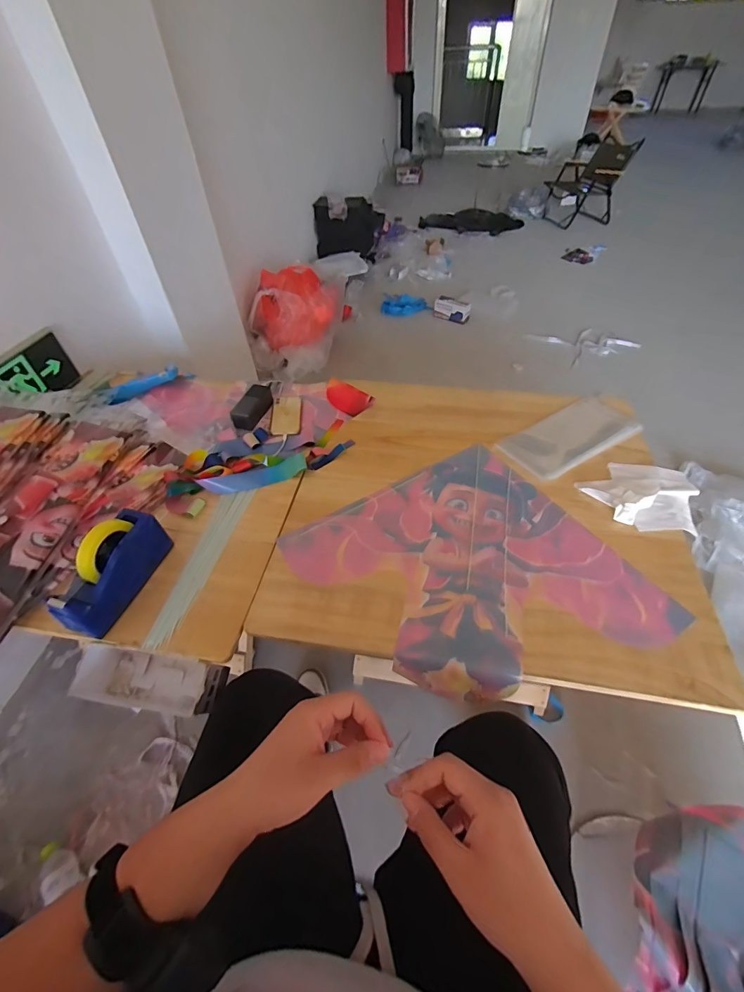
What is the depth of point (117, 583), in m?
0.679
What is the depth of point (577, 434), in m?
0.959
